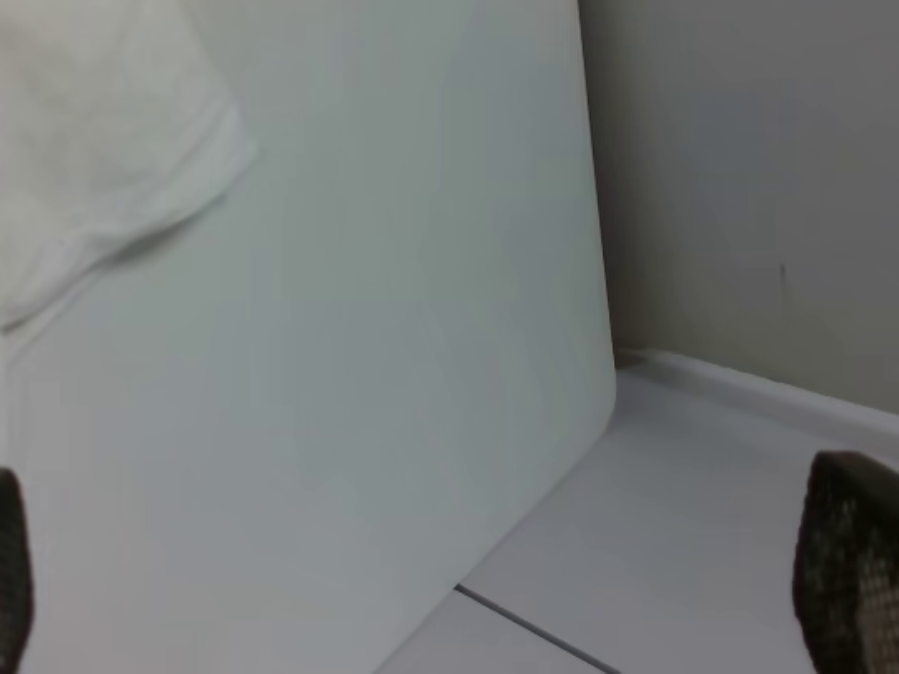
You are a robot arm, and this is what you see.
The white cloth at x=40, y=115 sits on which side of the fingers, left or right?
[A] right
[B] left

B

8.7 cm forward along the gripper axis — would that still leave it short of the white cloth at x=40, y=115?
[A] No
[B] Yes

B

